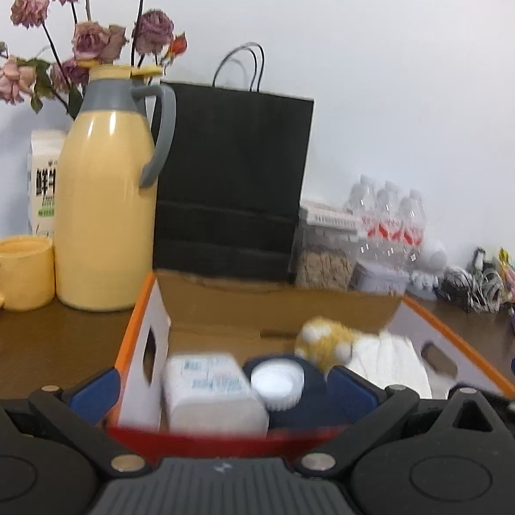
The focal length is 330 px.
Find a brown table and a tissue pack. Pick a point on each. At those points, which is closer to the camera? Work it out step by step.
Brown table: at (9, 342), depth ≈ 30.5 cm
Tissue pack: at (209, 389), depth ≈ 22.6 cm
Compare the depths: 22.6 < 30.5
Answer: tissue pack
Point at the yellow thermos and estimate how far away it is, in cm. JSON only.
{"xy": [105, 202], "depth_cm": 35.7}
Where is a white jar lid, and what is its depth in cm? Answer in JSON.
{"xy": [277, 381], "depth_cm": 24.4}
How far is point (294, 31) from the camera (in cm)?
49.0
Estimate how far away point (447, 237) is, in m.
0.67
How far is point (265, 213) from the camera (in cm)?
51.8
